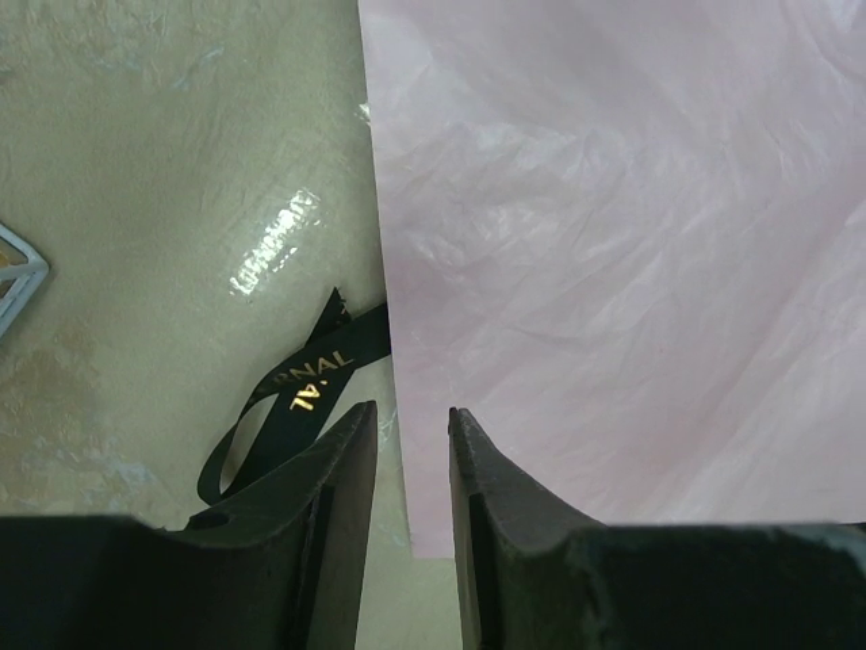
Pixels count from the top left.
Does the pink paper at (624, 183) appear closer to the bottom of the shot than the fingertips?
no
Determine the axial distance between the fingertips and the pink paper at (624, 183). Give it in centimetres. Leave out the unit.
10.6
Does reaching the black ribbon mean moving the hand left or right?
left
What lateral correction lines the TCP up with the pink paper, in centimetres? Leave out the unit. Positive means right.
8.3
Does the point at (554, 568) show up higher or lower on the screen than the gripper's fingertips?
lower
